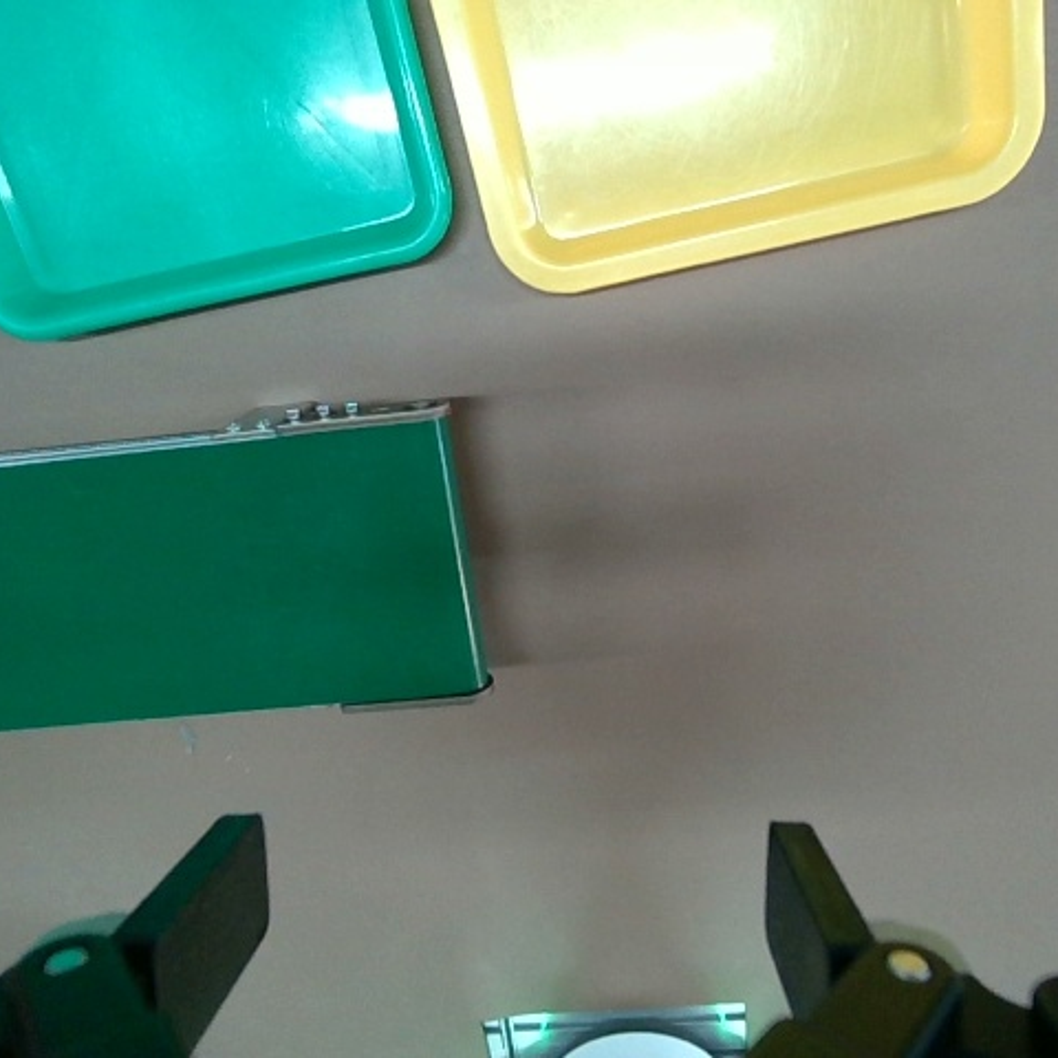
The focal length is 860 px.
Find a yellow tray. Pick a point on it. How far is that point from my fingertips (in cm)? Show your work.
Where the fingertips would meet: at (524, 843), depth ~ 16.4 cm
Yellow tray: at (651, 137), depth ~ 42.1 cm
Forward = object depth - fingertip depth = 42.1 - 16.4 = 25.7 cm
Right of the fingertips ~ 4.6 cm
Down from the fingertips ~ -25.6 cm
Total distance = sqrt(forward**2 + right**2 + down**2) = sqrt(25.7**2 + 4.6**2 + (-25.6)**2) = 36.6 cm
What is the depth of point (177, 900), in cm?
12.0
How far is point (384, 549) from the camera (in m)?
0.431
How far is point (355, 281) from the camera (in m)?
0.451
